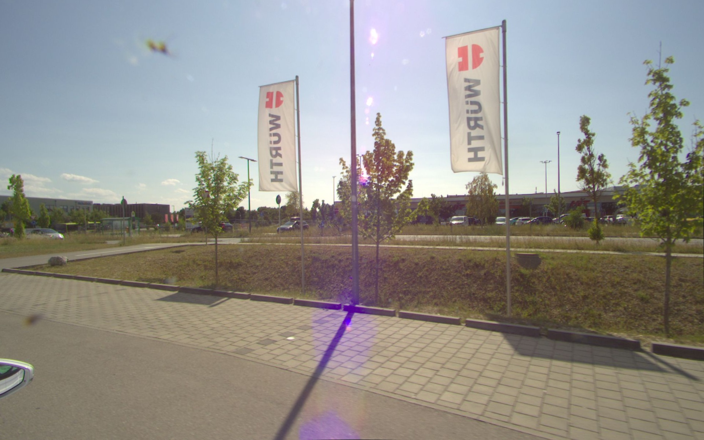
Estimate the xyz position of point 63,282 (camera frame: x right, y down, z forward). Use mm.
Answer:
(-7904, 1457, 9833)

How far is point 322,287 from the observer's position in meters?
14.0

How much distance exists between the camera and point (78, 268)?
40.8 ft

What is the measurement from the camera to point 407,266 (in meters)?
13.2

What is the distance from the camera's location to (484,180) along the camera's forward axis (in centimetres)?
3766

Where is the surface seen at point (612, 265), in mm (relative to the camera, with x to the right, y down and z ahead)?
(7859, 1132, 10866)

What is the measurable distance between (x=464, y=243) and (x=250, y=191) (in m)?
10.1

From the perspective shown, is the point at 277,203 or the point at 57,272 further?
the point at 277,203

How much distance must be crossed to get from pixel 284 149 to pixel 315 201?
50.5 metres

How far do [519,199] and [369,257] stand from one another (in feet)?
241

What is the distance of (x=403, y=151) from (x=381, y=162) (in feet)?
2.55

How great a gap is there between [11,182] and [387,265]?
3694 cm

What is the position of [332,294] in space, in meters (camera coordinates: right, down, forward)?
(-0.76, 2.43, 13.35)

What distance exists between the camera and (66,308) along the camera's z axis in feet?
22.8

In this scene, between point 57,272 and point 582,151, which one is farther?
point 582,151

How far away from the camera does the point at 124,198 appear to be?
875 inches

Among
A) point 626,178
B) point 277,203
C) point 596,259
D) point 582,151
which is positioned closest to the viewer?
point 626,178

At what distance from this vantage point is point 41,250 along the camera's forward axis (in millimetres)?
18501

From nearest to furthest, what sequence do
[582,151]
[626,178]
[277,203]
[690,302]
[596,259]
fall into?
[626,178], [690,302], [596,259], [582,151], [277,203]

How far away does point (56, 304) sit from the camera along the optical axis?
7285 mm

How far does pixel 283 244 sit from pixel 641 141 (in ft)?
47.8

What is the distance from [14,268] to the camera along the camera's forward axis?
12209 millimetres

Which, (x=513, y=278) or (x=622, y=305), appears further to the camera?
(x=513, y=278)
